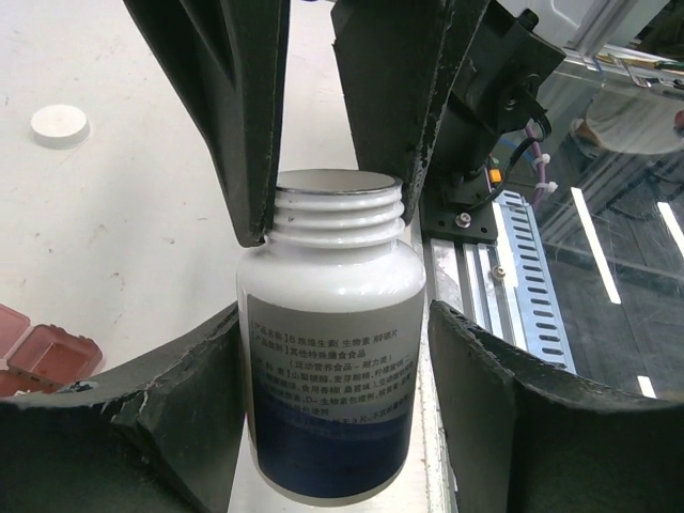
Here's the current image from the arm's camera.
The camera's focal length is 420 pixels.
What distance is the red container at (56, 357) from the camera at?
A: 4.3 inches
B: 9.0 inches
C: 40.6 inches
D: 19.2 inches
=> B: 9.0 inches
How far apart sideways are the gripper tips and the red container at (56, 357), and in what direction?
A: right by 6.3 inches
B: left by 6.3 inches
=> B: left by 6.3 inches
Quick sanity check: is the white bottle at (331, 294) closer than 1.5 inches to the end effector tips?
A: No
B: Yes
=> A: No
